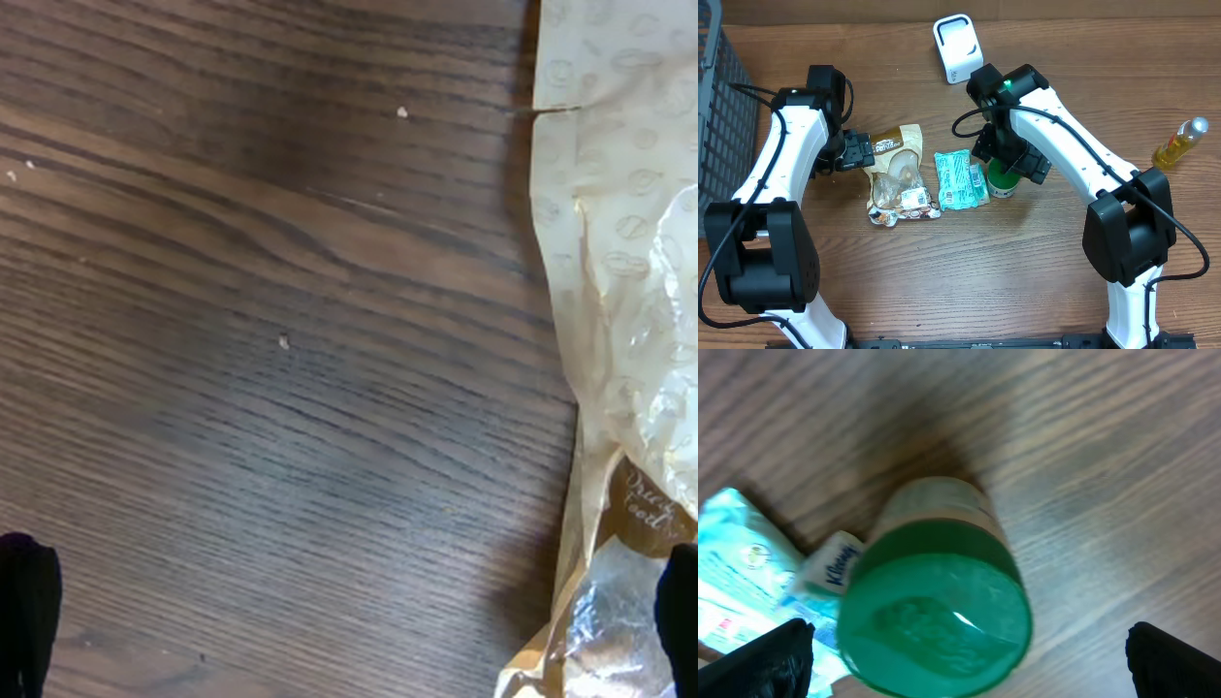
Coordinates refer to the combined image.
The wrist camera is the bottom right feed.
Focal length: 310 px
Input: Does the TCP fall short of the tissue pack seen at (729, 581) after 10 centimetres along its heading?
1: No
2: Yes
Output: 1
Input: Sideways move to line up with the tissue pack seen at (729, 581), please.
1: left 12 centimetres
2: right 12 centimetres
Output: 1
